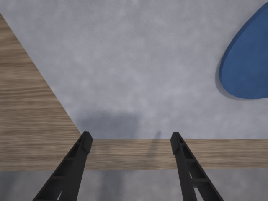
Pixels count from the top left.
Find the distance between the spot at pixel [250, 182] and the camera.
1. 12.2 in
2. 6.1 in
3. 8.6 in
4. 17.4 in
4
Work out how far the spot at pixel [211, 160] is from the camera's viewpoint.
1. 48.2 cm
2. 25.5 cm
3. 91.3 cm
2
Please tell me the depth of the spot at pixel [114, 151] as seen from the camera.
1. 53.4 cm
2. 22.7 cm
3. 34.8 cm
2
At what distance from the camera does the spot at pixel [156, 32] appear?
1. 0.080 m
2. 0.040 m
1
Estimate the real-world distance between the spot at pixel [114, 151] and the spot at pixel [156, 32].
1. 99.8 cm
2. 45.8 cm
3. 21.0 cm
3
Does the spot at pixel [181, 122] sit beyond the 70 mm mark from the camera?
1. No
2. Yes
2
